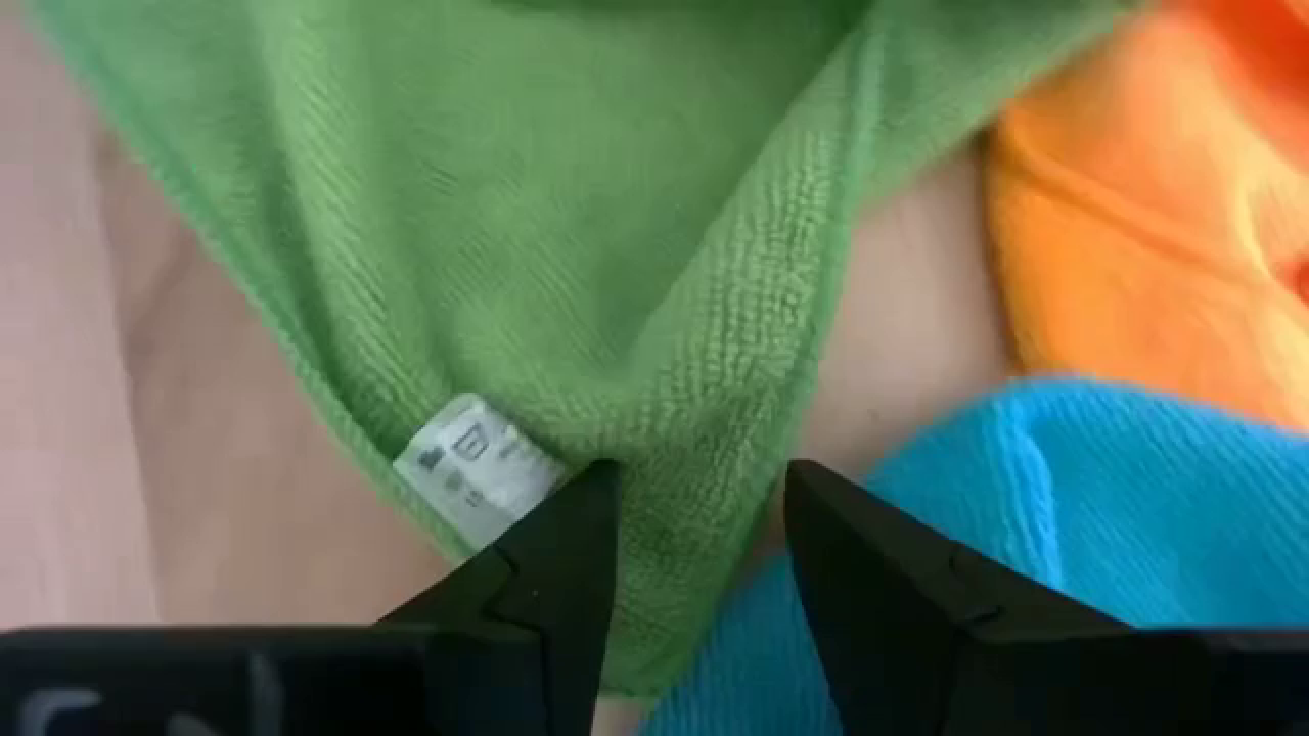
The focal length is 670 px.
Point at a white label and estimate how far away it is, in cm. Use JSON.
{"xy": [475, 471], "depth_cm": 10.2}
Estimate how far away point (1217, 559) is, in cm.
9.6
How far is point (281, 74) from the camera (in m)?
0.107
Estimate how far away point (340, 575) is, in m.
0.108
